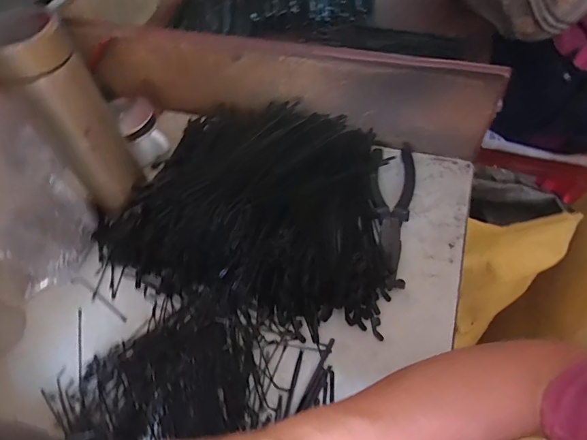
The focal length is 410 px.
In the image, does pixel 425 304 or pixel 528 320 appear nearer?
pixel 425 304

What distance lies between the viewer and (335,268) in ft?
1.323

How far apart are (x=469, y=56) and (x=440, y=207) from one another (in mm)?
313

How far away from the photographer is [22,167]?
1.426 ft

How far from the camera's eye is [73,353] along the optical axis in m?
0.397

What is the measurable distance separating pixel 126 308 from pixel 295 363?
184 mm

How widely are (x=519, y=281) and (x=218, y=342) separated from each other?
0.475 meters

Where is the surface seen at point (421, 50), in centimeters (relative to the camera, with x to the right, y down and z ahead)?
(17.9, -23.7, 57.4)

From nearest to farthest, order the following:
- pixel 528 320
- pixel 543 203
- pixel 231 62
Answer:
pixel 231 62, pixel 543 203, pixel 528 320

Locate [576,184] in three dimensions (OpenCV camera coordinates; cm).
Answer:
(54.6, -6.8, 79.6)

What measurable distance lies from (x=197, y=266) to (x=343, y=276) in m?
0.146

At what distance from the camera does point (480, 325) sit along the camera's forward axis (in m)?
0.643

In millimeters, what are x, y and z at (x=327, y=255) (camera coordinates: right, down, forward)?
(35, 35, 414)

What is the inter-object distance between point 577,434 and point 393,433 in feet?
0.351

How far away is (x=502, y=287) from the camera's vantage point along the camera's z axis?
0.603m

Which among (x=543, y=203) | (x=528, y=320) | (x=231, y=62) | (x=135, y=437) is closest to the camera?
(x=135, y=437)

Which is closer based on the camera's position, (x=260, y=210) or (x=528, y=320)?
(x=260, y=210)

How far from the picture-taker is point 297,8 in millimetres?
682

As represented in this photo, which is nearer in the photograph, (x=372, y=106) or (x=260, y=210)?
(x=260, y=210)

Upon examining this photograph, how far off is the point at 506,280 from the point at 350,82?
39.2 cm

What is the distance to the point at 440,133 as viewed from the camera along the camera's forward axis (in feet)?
1.584

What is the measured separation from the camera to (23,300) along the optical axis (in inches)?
16.95

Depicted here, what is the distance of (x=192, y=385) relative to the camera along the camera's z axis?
0.362 meters
